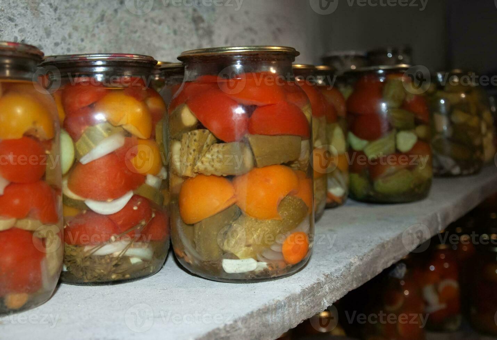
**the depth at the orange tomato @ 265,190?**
About 571 millimetres.

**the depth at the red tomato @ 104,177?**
About 565 millimetres.

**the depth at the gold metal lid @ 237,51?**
About 565 millimetres.

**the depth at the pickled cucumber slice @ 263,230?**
About 575 millimetres.

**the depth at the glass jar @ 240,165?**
About 570 millimetres.

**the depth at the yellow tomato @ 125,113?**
About 571 millimetres.

